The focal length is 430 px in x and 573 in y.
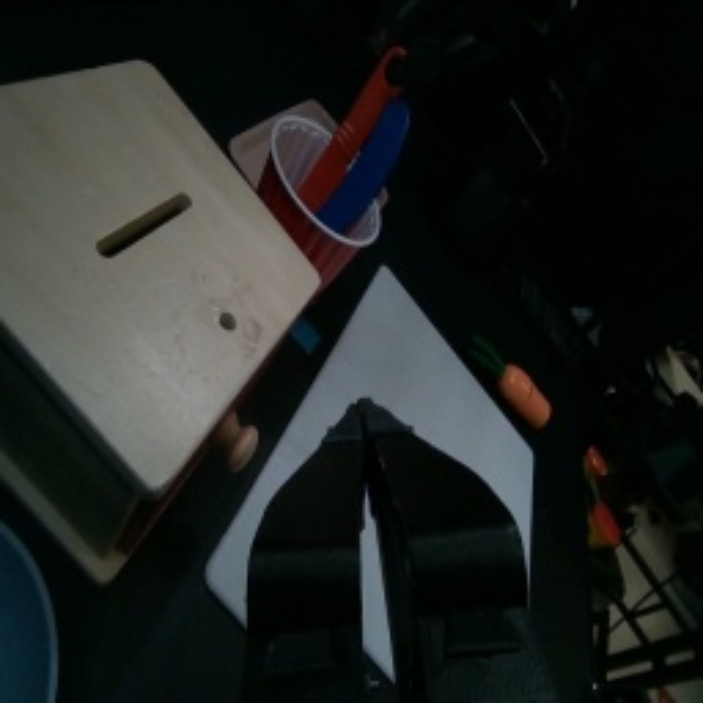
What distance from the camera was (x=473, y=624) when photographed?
0.233 ft

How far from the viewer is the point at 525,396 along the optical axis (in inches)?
23.70

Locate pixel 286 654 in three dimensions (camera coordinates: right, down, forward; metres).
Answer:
(-0.011, 0.037, 0.069)

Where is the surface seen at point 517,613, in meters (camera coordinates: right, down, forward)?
(0.028, 0.033, 0.072)

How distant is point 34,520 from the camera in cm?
24.1

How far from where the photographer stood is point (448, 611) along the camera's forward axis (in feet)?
0.232

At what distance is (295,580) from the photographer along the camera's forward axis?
7.1 centimetres

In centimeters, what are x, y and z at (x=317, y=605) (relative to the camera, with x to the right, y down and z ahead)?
(-0.6, 3.1, 7.0)

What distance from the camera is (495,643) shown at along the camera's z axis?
7.0cm

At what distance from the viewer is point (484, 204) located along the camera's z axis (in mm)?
701

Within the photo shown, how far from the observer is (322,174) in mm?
364

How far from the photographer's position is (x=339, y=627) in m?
0.070
